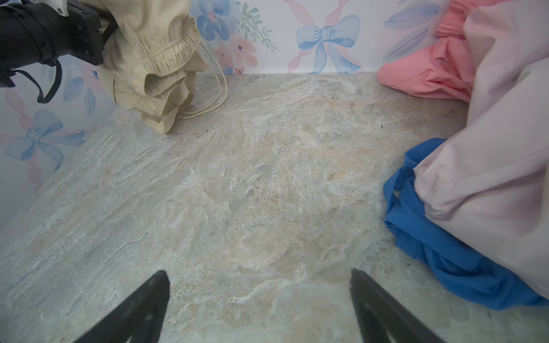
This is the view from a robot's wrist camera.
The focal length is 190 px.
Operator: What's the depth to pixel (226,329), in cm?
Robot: Estimated at 25.9 cm.
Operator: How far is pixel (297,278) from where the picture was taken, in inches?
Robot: Roughly 10.7 in.
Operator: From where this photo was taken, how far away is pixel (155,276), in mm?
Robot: Pixel (155,276) sits about 86 mm away.
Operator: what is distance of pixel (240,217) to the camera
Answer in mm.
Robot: Looks like 340 mm.
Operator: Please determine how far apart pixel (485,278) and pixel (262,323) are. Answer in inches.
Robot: About 10.0 in, straight-line.
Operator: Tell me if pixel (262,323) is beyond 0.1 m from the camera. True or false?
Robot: true
